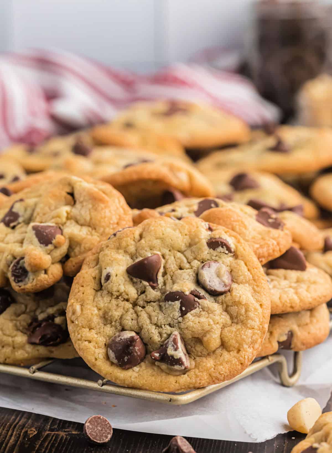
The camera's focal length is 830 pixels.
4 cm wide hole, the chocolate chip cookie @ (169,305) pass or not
No

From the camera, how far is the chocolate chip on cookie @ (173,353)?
28.6 cm

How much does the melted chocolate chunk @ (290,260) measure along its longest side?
1.5 cm

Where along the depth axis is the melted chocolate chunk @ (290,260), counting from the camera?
34.2 cm

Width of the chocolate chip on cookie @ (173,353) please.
1.2 cm

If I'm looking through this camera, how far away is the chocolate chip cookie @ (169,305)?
29.7 cm

